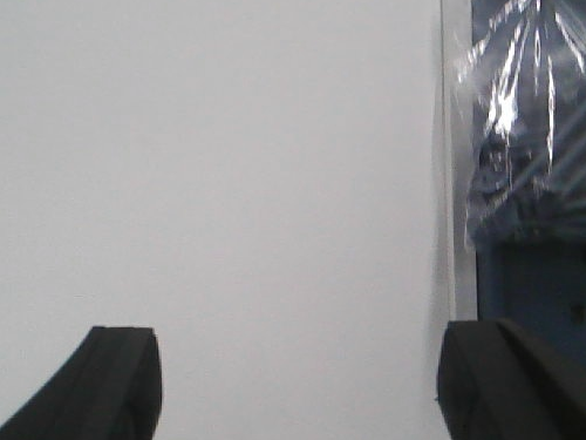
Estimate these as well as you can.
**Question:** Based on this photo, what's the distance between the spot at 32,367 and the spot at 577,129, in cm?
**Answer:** 54.9

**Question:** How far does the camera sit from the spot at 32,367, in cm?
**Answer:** 55.9

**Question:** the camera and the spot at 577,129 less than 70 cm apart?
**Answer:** yes

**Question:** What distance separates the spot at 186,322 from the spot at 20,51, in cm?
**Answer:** 29.7

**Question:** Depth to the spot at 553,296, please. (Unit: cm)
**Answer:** 57.9

